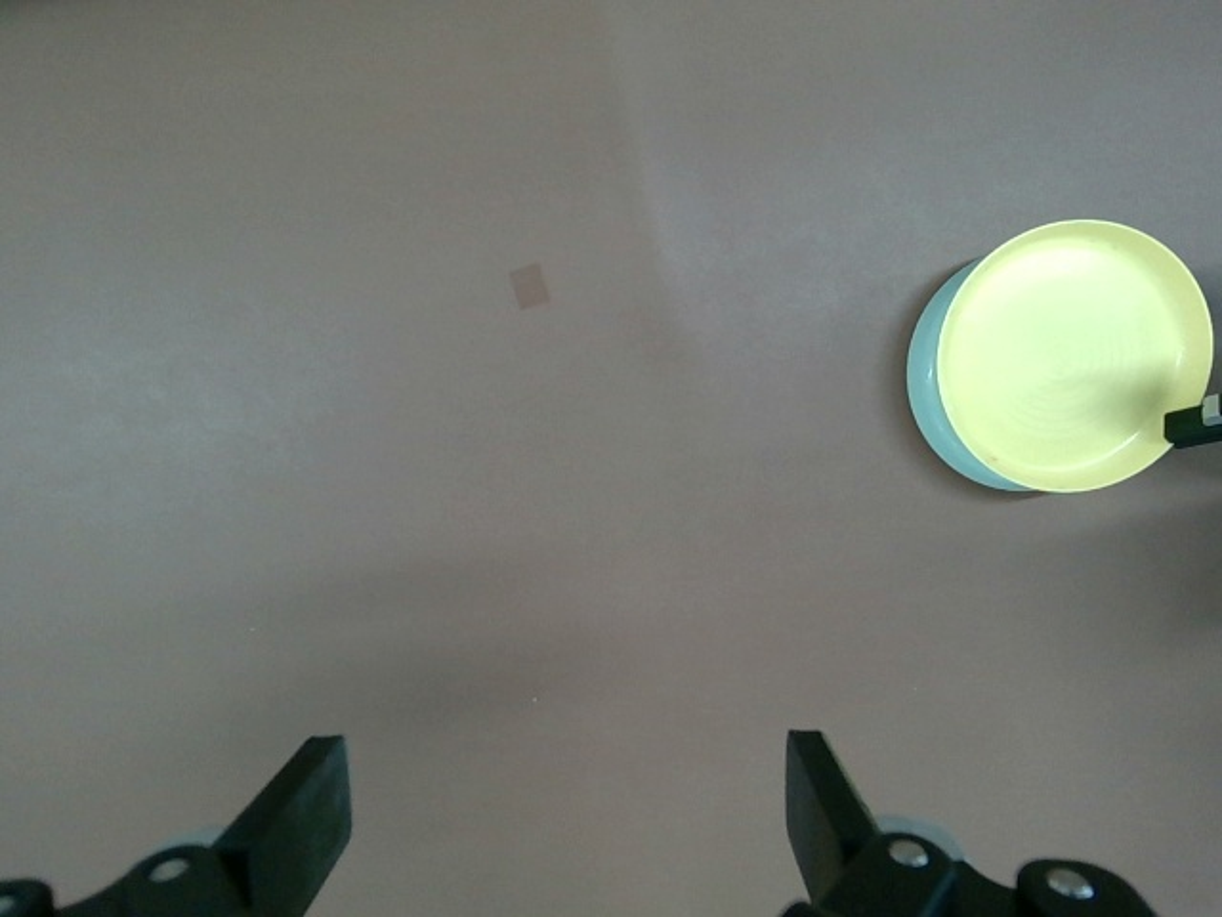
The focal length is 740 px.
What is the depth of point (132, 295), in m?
0.55
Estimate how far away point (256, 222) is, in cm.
54.6
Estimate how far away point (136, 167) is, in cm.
54.3
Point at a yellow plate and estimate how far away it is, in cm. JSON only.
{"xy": [1075, 333], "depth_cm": 52.4}
